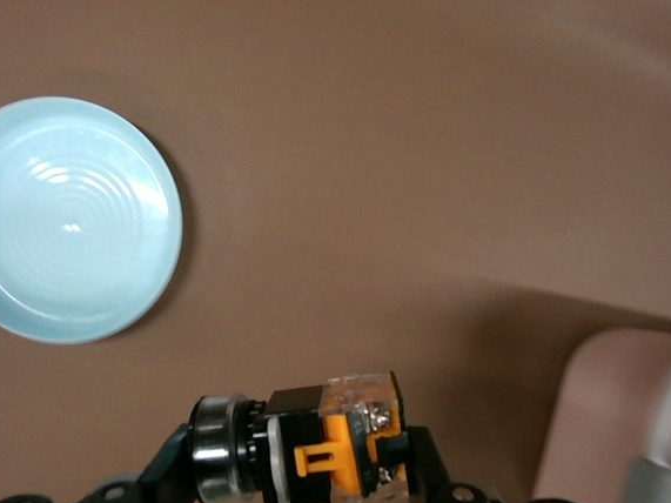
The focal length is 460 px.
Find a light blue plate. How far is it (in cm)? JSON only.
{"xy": [67, 210], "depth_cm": 35.3}
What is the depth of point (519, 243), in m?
0.372
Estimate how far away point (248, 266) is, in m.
0.366
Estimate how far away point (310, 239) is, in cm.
36.6
